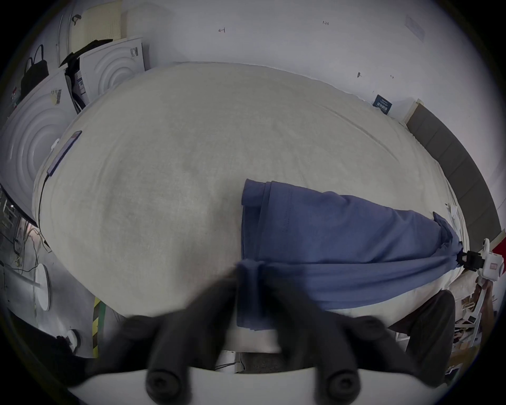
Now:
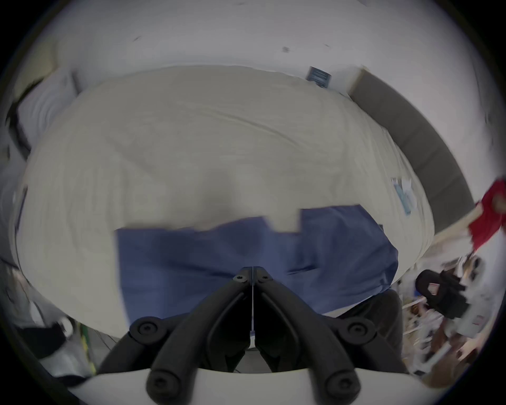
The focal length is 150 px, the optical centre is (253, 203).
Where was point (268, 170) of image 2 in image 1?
[389, 178]
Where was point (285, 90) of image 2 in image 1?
[366, 112]
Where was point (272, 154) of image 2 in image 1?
[386, 166]
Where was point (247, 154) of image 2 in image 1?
[373, 161]
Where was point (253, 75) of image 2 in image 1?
[337, 93]
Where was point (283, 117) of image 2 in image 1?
[379, 137]
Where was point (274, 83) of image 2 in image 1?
[355, 104]
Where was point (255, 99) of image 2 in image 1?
[354, 116]
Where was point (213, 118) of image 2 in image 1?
[339, 125]
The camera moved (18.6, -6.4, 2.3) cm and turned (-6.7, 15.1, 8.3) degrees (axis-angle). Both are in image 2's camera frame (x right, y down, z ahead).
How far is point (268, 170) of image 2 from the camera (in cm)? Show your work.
In image 1: (389, 178)
Lens distortion: too large to triangulate
Depth ~ 26.9 cm
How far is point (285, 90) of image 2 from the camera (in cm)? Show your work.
In image 1: (366, 112)
Lens distortion: too large to triangulate
Depth ~ 51.3 cm
